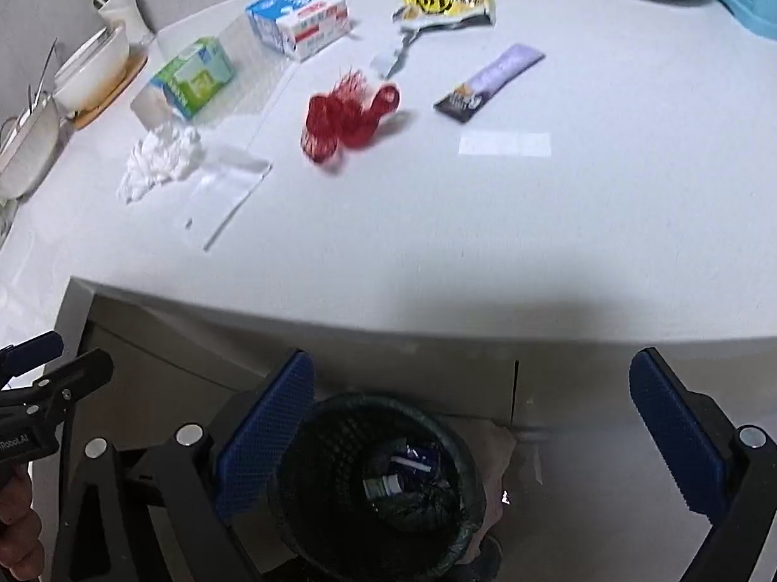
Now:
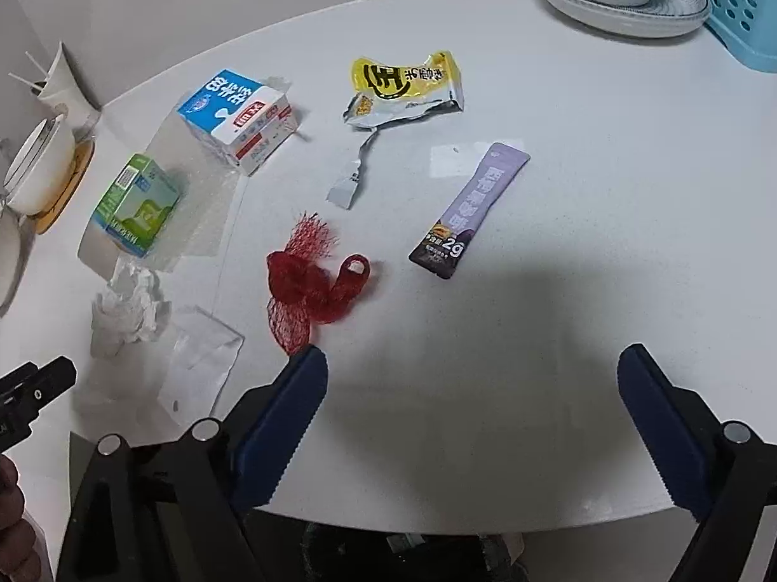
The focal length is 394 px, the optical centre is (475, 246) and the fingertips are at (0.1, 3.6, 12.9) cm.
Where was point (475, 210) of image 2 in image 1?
[494, 80]
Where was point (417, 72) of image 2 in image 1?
out of view
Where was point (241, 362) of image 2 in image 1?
[265, 183]
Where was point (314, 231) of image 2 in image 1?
[355, 84]
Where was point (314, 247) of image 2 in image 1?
[353, 93]
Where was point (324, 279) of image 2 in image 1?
[359, 106]
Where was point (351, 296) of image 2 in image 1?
[381, 113]
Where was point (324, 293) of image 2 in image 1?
[356, 116]
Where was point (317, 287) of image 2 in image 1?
[352, 109]
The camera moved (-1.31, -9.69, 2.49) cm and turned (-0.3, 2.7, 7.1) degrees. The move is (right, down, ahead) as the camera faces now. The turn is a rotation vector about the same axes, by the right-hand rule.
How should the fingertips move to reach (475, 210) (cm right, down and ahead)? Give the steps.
Match in image 1: (494, 80)
Lens distortion: too large to triangulate
Depth ≈ 23.7 cm
Right of the camera = (x − centre x) × depth / focal length = (475 − 475) × 23.7 / 394 = 0.0 cm
Down from the camera = (y − centre y) × depth / focal length = (210 − 246) × 23.7 / 394 = -2.2 cm
From the fingertips = (right, down, depth) − fingertips = (0.0, -2.2, 23.7) − (0.1, 3.6, 12.9) = (-0.1, -5.8, 10.8) cm
Would the fingertips close on that exact spot? no
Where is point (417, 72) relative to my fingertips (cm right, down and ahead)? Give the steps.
Match in image 1: out of view, so can't triangulate
Depth ≈ 29.6 cm
Right of the camera ≈ -4.7 cm
Down from the camera ≈ -14.1 cm
From the fingertips = (right, down, depth) − fingertips = (-4.7, -14.1, 29.6) − (0.1, 3.6, 12.9) = (-4.8, -17.7, 16.7) cm
Would the fingertips close on that exact spot? no
